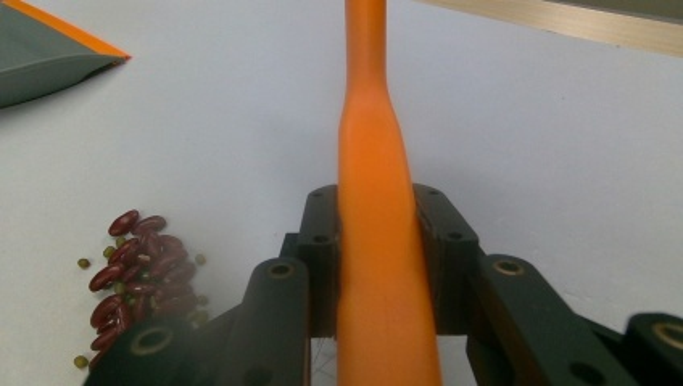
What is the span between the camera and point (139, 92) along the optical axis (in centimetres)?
24.5

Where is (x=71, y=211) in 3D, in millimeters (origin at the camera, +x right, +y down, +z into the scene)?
(-142, 10, 184)

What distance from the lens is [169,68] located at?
0.859 ft

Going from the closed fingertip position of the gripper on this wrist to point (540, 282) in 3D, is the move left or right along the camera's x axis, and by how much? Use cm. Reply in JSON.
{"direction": "right", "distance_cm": 2.8}

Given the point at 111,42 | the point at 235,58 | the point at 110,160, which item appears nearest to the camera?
the point at 110,160

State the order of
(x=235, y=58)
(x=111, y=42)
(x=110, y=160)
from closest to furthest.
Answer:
(x=110, y=160) < (x=235, y=58) < (x=111, y=42)

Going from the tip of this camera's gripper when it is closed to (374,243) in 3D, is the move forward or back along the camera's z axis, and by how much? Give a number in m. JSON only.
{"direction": "back", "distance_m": 0.027}

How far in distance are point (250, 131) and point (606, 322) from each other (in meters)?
0.203

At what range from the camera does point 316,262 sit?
3.00 inches

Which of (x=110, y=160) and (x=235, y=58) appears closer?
(x=110, y=160)

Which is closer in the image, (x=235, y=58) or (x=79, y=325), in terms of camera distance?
(x=79, y=325)

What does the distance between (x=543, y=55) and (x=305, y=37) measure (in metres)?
0.182

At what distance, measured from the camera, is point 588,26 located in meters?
0.315

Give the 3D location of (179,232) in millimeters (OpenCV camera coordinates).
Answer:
(-80, 20, 174)

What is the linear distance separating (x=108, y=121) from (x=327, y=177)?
0.505 ft

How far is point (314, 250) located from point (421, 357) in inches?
1.18

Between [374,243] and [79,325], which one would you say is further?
[79,325]

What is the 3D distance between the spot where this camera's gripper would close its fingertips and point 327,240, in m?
0.036

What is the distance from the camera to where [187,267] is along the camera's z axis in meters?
0.160

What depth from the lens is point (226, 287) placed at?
156mm

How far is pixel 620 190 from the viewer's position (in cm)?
18.2

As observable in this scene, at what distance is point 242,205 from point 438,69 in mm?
168

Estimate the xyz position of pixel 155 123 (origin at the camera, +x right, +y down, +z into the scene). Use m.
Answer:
(-0.119, -0.045, 0.224)

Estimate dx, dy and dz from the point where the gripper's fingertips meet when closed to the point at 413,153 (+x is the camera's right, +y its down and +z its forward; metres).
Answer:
(0.033, -0.029, 0.090)

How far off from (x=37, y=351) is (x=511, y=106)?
0.901 ft

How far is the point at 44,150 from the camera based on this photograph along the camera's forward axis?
213 millimetres

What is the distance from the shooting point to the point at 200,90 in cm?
24.4
